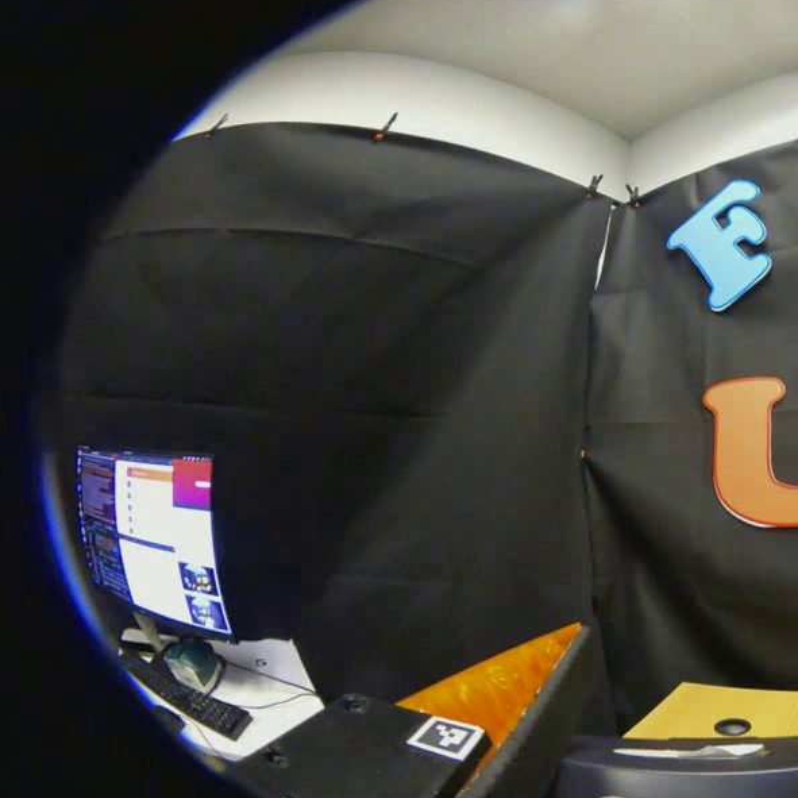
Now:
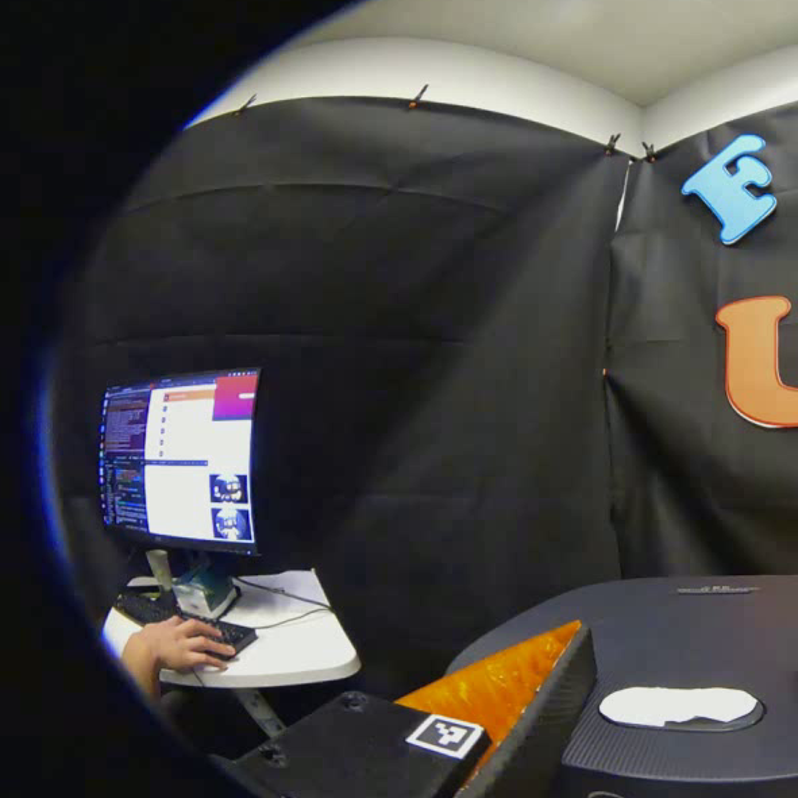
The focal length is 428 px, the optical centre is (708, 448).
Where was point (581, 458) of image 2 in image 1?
[560, 545]
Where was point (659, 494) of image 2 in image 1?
[643, 584]
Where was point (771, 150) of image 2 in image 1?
[766, 199]
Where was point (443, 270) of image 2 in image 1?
[408, 336]
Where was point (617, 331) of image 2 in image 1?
[596, 406]
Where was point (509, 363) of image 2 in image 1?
[481, 443]
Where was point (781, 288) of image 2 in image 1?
[775, 367]
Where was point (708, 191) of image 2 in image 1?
[696, 246]
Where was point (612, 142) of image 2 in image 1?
[594, 184]
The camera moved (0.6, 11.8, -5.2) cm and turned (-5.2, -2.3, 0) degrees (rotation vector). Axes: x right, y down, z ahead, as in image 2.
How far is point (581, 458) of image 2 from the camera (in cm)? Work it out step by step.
Match in image 1: (560, 545)
Lens distortion: too large to triangulate
Depth by eye ≈ 86.1 cm
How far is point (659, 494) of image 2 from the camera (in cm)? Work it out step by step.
Match in image 1: (643, 584)
Lens distortion: too large to triangulate
Depth by eye ≈ 85.8 cm
